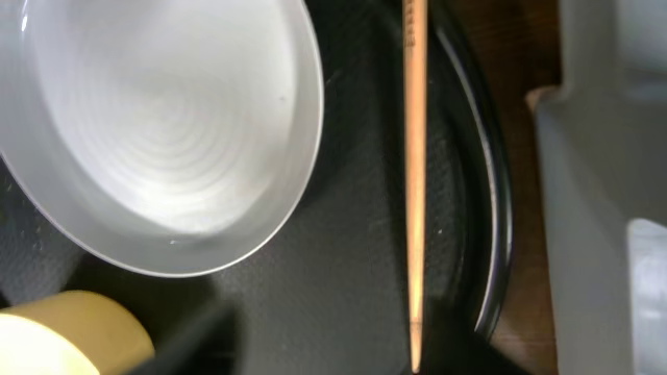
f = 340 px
Question: How much distance separates the camera from point (482, 116)? Roughly is fine. Reply in plain English.
Answer: Point (482, 116) has a depth from the camera of 139 mm.

Question: Based on this photo, what's the distance between point (96, 55) and point (549, 225)? Roughly is fine. Reply in plain English.
Answer: Point (549, 225) lies at a distance from point (96, 55) of about 247 mm.

Question: Camera distance of point (549, 225)? Roughly is fine. Reply in plain English.
Answer: In camera coordinates, point (549, 225) has a depth of 155 mm.

Question: Please give distance of point (330, 45) from point (435, 288). Roughly is fine. Reply in plain English.
Answer: The vector from point (330, 45) to point (435, 288) has a length of 133 mm.

